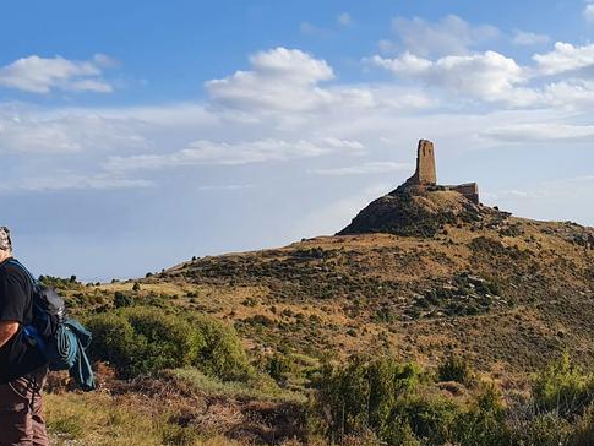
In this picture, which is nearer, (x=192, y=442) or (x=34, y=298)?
(x=34, y=298)

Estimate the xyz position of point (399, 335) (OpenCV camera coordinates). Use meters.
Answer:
(6.20, 6.78, 38.88)

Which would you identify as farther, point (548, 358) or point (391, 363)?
point (548, 358)

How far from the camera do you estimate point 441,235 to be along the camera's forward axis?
6232cm

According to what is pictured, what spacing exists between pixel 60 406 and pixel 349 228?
63093 millimetres

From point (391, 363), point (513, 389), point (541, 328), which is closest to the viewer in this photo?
point (391, 363)

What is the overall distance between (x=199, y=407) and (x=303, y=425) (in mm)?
1931

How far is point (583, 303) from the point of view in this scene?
50.2 m

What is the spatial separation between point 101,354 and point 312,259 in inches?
1545

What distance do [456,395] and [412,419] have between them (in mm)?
8700

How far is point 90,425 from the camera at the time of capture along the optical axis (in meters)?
9.68

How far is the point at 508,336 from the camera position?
136 feet

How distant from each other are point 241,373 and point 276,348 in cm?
1220

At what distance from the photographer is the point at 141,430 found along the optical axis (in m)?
9.44

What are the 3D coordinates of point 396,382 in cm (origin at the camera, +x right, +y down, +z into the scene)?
(207, 334, 1347)

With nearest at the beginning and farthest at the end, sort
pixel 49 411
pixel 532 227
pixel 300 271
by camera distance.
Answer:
1. pixel 49 411
2. pixel 300 271
3. pixel 532 227

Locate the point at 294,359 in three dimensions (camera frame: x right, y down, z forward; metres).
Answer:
(-0.05, 5.51, 26.58)

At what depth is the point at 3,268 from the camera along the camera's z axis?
5.71 m

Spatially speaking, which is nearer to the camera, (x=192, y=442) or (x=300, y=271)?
(x=192, y=442)

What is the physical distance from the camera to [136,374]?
50.0ft

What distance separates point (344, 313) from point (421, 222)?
26.6m

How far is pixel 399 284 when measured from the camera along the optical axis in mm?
49204

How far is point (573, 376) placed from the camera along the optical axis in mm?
15402
